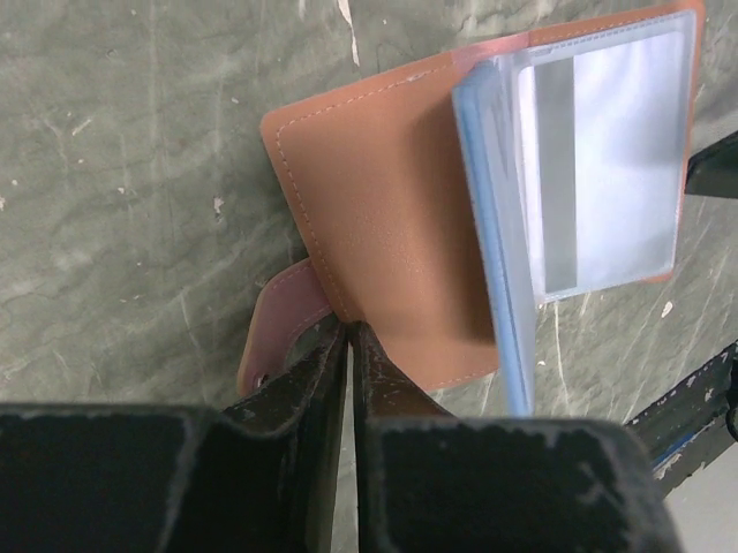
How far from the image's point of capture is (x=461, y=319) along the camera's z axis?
0.511 feet

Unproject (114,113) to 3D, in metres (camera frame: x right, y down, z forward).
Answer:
(-0.058, -0.038, 0.102)

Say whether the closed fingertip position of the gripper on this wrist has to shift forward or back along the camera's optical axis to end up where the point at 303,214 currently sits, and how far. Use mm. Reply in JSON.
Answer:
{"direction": "back", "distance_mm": 20}

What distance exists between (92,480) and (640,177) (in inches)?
7.21

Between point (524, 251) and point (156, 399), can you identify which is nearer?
point (156, 399)

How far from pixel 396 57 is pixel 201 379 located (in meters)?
0.111

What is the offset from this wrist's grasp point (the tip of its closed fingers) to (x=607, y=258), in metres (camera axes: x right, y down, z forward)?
(0.092, -0.027, 0.026)

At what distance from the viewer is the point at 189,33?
10.4cm

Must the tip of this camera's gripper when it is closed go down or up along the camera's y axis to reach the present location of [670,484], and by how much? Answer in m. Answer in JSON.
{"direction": "down", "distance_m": 0.138}

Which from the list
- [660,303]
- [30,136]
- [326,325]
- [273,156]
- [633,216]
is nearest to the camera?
[30,136]

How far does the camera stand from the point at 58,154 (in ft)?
0.327

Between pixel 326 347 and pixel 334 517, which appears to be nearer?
pixel 326 347

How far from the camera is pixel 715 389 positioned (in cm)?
33.7

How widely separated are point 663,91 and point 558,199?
47mm

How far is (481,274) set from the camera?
149 millimetres

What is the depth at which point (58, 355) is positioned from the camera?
11.3cm

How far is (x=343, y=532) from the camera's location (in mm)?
188

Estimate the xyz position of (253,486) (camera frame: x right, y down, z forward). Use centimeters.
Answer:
(-1.3, 2.3, 5.0)

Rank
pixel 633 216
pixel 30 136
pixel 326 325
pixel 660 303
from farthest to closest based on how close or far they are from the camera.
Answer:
pixel 660 303 → pixel 633 216 → pixel 326 325 → pixel 30 136

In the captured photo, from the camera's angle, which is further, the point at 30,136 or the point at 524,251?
the point at 524,251

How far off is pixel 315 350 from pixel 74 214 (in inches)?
2.58

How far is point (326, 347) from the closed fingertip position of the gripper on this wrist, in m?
0.034

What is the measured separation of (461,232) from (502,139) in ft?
0.097

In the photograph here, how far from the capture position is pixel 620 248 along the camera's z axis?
173 mm

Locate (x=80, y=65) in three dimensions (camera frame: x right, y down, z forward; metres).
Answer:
(-0.062, -0.046, 0.097)

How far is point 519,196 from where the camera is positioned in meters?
0.155

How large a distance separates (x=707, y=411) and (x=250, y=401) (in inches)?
15.39
